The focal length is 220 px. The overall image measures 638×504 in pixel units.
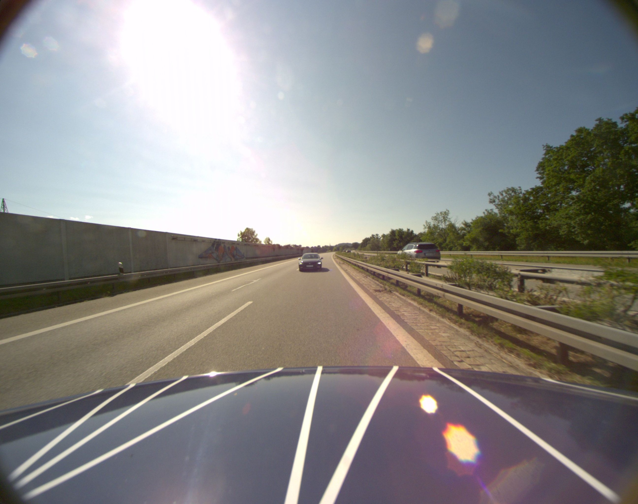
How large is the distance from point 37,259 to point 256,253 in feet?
87.1

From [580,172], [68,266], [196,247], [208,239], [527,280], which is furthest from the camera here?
[580,172]

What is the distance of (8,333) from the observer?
5124 millimetres

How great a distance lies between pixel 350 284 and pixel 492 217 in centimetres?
5088

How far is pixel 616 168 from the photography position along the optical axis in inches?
1070

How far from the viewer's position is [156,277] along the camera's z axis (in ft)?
38.9

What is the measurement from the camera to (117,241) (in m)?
11.9

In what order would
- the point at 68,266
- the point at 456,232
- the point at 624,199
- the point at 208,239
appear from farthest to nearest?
the point at 456,232 → the point at 624,199 → the point at 208,239 → the point at 68,266

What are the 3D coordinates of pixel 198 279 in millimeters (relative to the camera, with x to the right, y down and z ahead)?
(-7930, 1651, 14584)

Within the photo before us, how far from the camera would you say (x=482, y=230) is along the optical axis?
47717mm

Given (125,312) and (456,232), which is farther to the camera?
(456,232)

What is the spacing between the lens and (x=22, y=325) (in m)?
5.67

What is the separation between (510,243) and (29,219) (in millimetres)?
61372

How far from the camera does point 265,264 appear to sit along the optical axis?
3052 centimetres

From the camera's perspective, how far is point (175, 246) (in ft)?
53.8

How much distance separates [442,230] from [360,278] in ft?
258

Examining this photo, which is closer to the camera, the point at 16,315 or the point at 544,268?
the point at 16,315

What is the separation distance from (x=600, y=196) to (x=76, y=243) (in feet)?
139

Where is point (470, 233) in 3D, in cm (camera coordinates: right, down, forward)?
(3456, -488, 5154)

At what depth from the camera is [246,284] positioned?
11.8m

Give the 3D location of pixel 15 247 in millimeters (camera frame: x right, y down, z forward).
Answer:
(-10792, -260, 7930)

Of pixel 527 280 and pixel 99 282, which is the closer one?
pixel 527 280

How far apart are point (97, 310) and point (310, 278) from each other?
9.17 metres
